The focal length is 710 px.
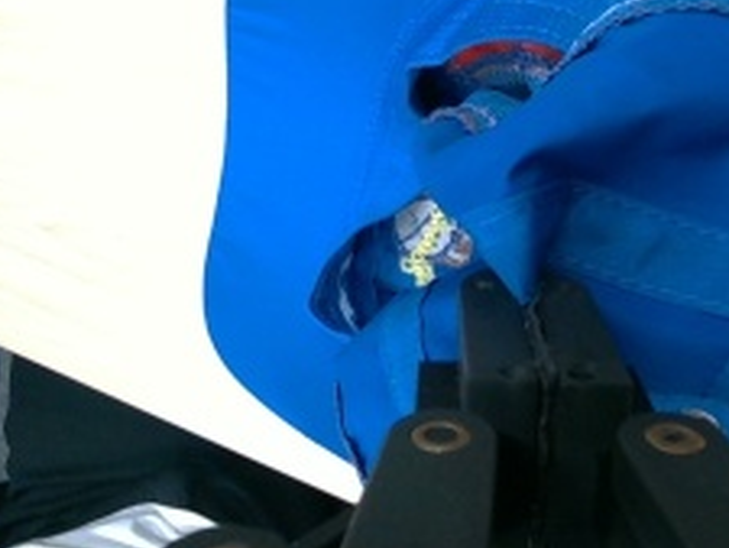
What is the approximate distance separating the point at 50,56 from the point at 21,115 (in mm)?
35

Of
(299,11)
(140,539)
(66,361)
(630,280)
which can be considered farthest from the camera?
(140,539)

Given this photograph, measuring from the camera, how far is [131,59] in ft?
1.05

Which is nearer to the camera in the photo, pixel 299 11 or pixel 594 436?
pixel 594 436

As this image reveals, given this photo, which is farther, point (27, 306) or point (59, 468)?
point (59, 468)

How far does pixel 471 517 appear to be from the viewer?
2.34 inches

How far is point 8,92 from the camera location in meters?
0.37

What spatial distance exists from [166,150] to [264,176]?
0.06 meters

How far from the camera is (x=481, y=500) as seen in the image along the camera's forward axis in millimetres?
61

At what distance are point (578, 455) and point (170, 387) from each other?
276 mm

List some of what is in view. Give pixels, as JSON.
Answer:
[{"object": "blue cap", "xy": [675, 166]}]

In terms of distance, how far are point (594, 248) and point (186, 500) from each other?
14.43 inches

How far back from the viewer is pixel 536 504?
82 millimetres

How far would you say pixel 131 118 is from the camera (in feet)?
1.06

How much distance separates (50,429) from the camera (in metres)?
0.49

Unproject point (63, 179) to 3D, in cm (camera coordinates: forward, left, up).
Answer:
(35.1, 13.9, 4.4)

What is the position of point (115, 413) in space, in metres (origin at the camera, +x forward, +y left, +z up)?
(0.455, 0.151, -0.086)

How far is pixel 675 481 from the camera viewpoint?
6.1 cm
